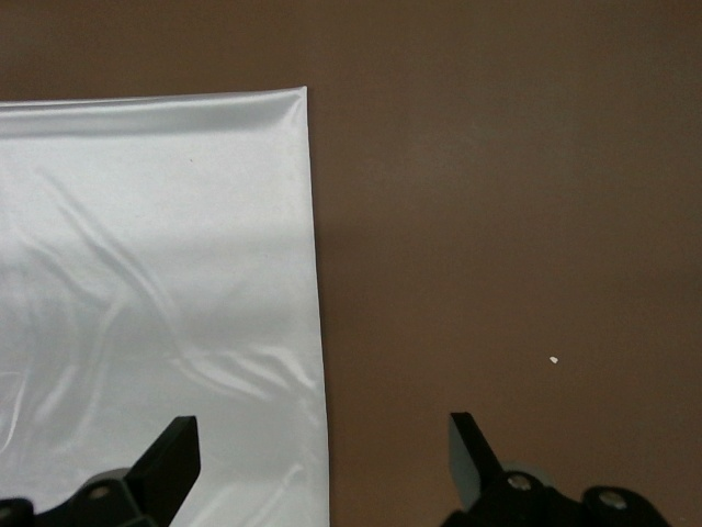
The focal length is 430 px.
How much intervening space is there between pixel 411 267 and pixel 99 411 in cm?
47.0

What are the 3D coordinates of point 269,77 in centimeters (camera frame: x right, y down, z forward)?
(-10.1, -22.5, 50.7)

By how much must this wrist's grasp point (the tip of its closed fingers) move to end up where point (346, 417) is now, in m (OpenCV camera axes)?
(0.001, 0.146, 0.409)

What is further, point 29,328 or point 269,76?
point 29,328

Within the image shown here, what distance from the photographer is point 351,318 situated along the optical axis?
55.1 cm

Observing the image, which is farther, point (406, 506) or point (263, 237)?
point (406, 506)

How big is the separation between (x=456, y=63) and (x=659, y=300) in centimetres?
39.2

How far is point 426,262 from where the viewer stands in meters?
0.537

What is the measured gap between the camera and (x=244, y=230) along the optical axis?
53.5cm

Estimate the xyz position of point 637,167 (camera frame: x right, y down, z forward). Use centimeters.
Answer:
(34.5, -11.9, 51.1)

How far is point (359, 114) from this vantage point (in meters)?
0.511

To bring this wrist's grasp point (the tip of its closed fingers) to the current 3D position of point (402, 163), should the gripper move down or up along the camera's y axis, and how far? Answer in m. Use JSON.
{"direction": "up", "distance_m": 0.185}

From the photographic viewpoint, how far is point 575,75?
19.56 inches

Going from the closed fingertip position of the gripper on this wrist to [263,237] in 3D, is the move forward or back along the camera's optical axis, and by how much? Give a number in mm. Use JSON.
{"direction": "forward", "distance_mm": 372}

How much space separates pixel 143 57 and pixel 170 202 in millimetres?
175

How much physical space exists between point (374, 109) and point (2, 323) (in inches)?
22.16

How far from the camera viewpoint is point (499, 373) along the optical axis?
0.557 meters

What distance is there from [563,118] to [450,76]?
0.475 ft

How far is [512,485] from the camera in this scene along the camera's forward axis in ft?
0.335

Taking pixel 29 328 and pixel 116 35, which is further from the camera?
pixel 29 328

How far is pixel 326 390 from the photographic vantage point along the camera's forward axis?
56.8 cm

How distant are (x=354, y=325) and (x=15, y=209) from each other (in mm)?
459

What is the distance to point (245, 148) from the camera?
51.9cm

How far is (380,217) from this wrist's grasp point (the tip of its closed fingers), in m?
0.387

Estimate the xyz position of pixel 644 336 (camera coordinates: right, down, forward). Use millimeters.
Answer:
(376, 92, 543)
